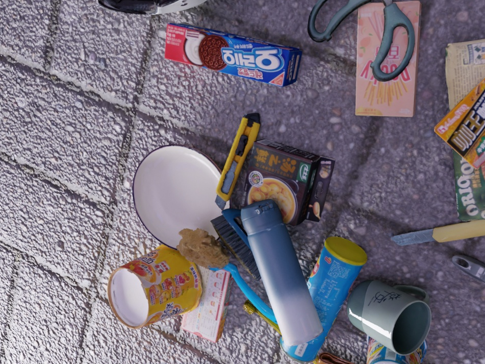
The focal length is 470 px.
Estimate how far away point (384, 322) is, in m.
0.675
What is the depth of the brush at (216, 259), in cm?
79.4
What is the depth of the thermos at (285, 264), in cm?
71.5
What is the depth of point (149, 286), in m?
0.771
